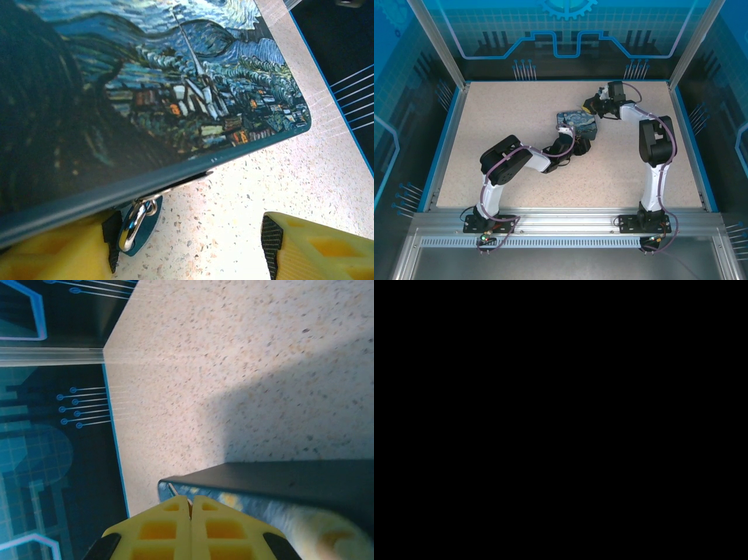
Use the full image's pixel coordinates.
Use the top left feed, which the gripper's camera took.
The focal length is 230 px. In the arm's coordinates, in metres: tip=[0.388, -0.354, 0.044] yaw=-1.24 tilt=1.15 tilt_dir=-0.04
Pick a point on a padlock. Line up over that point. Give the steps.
Padlock: at (136, 218)
Going straight down, the gripper lands at: (152, 231)
Gap right in the image ≈ -0.021 m
Gap up in the image ≈ 0.000 m
Image right, in the arm's axes = (cos(yaw), sin(yaw)) = (cos(-1.24), sin(-1.24)) = (0.325, -0.946)
Image up, in the arm's axes = (-sin(yaw), cos(yaw)) = (0.946, 0.325)
Move = gap right × image right + gap up × image up = -0.021 × (0.325, -0.946) + 0.000 × (0.946, 0.325) = (-0.007, 0.020) m
Goal = tip + move = (0.388, -0.354) + (-0.007, 0.020) = (0.381, -0.334) m
Distance to move = √((-0.007)² + 0.020²) = 0.021 m
Lined up to begin with (within 0.02 m)? 0.021 ≥ 0.02, so no
